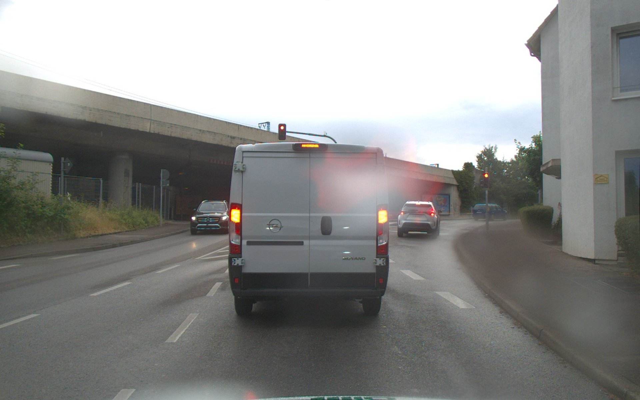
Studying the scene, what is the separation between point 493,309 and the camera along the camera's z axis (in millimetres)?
7799

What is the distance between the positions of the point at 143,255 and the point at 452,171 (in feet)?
197

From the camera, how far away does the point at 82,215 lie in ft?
74.1

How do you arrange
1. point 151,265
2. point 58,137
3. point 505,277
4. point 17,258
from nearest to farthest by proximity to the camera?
point 505,277 → point 151,265 → point 17,258 → point 58,137

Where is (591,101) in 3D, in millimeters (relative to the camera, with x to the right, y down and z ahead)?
(6332, -2156, 12820)

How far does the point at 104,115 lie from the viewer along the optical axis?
32.0 meters

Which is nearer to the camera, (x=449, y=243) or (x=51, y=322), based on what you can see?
(x=51, y=322)

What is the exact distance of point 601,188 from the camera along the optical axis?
12417mm

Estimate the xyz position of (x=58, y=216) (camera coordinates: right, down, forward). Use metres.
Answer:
(-9.69, 0.67, 19.55)

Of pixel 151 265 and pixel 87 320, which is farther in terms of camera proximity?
pixel 151 265

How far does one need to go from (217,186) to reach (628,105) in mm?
59268

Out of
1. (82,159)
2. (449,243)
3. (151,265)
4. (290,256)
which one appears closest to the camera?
(290,256)

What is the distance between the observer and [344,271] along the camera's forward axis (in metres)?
6.68

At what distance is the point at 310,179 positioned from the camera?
668 centimetres

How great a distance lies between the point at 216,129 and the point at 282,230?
33.6 m

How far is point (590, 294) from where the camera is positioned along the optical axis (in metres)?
8.22

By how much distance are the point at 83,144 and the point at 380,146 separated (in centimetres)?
3143

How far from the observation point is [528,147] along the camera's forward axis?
33613 mm

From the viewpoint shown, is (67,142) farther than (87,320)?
Yes

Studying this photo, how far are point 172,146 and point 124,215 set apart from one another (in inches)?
506

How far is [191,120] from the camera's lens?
122 feet

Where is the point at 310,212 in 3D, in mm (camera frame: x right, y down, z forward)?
(-180, 190, 6654)

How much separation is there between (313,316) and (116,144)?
32.5 meters
